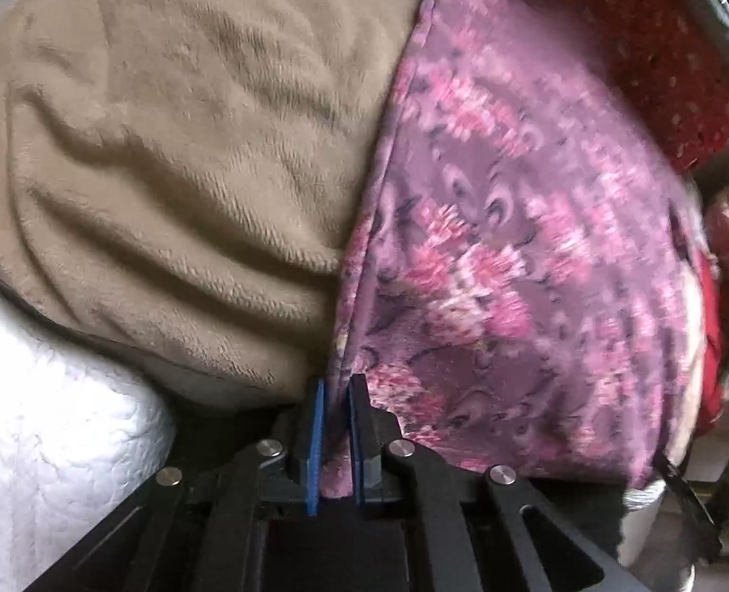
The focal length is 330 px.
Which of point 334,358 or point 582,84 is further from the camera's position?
point 582,84

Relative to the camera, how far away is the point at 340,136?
0.108 m

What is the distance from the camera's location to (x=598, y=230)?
14.4 centimetres

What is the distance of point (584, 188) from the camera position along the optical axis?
0.145 m

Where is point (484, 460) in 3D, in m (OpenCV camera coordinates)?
(0.053, 0.071, 0.123)

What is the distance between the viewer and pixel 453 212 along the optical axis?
0.391 ft

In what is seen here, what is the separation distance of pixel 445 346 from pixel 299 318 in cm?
5.4

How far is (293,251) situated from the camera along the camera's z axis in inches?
3.87

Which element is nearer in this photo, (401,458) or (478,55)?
(401,458)

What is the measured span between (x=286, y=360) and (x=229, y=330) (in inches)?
0.81

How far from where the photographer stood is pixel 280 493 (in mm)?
61

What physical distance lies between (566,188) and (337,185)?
12.1cm

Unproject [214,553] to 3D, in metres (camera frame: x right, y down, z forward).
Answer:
(-0.025, 0.044, 0.038)

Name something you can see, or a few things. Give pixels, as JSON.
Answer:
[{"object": "white quilted mattress", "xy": [23, 457]}]

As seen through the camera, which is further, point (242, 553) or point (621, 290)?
point (621, 290)

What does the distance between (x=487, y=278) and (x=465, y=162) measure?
5.0 cm

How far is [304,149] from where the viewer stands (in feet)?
0.340

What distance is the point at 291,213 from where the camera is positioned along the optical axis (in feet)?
0.330
